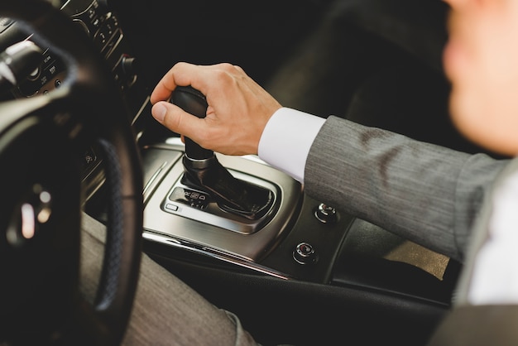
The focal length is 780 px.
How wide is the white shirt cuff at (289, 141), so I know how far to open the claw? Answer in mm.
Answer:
77 mm
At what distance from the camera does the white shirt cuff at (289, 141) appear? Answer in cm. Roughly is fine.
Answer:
95 cm
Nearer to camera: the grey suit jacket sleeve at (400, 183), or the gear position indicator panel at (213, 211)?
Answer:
the grey suit jacket sleeve
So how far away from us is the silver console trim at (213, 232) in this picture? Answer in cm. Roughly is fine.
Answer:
102 cm
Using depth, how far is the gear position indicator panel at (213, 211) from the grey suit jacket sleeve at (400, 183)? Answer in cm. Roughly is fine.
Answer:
27 cm
